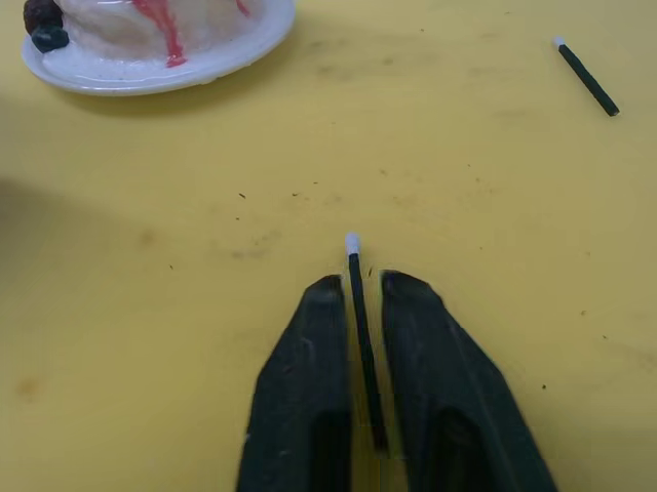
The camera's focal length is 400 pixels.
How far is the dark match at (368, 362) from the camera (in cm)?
10.5
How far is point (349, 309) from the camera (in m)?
0.103
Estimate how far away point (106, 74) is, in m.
0.159
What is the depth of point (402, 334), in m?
0.076
